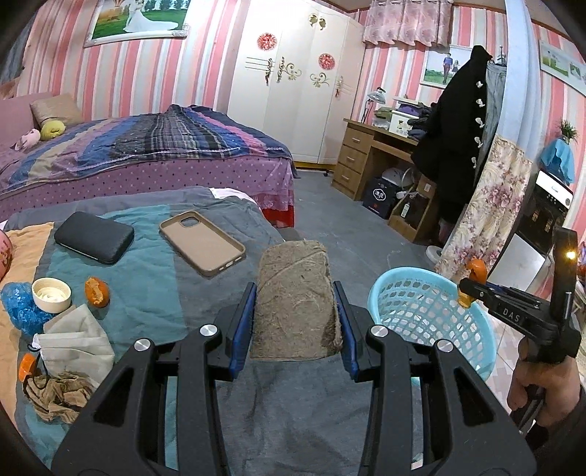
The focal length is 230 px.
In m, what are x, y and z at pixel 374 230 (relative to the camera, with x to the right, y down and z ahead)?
(0.621, -0.020, 1.642)

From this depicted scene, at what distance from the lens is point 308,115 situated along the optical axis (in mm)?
2335

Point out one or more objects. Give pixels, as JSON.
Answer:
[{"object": "wall", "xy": [121, 73]}]

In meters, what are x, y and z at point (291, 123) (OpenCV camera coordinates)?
(-0.012, -1.209, 2.310)

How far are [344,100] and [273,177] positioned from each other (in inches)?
83.73

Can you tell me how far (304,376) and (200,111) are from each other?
99.58 inches

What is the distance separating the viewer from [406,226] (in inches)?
64.64

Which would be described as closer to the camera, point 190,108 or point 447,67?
point 447,67

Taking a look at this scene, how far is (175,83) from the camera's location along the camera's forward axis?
1.915 metres

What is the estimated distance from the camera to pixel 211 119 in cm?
155.9

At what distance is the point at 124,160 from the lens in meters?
0.649

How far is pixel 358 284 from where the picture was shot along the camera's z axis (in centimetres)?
107.6

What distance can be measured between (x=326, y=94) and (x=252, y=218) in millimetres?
2516

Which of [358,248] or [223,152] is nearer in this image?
[223,152]

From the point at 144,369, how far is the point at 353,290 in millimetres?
1065

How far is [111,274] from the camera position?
226mm

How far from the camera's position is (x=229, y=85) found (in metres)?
1.899
